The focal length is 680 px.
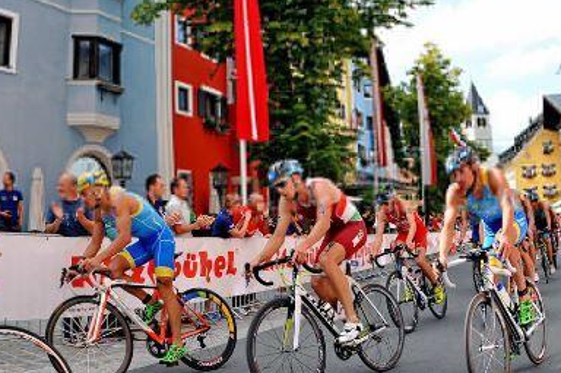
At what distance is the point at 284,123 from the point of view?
18.2m

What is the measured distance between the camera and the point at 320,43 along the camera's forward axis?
1749cm

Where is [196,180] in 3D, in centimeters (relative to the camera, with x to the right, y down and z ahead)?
(-340, -24, 2715)

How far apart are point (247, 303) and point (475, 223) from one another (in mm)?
4869

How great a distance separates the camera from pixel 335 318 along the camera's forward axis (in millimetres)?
6196

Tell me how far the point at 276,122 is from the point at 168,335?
12.4 m

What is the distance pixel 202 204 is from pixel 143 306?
2120 centimetres

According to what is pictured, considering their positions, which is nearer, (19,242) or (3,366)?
(3,366)

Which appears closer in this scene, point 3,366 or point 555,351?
point 3,366

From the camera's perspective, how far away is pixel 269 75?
18171 millimetres

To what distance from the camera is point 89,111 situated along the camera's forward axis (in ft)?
67.8

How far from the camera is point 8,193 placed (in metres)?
12.0

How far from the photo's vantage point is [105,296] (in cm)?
597

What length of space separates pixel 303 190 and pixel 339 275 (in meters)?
0.81

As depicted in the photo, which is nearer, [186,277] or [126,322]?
[126,322]

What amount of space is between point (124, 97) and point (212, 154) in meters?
6.41

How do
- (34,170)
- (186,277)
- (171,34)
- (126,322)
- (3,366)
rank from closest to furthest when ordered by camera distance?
(3,366) → (126,322) → (186,277) → (34,170) → (171,34)

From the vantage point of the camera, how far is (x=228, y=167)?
29446mm

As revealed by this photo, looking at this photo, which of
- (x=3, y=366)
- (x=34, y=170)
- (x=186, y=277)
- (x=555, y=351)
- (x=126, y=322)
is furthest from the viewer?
(x=34, y=170)

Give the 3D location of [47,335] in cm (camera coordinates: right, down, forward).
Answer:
(-206, 131, 592)

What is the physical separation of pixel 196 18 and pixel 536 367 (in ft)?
49.9

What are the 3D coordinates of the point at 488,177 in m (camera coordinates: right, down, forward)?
(1.84, -0.09, 6.34)

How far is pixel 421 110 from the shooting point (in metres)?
30.5
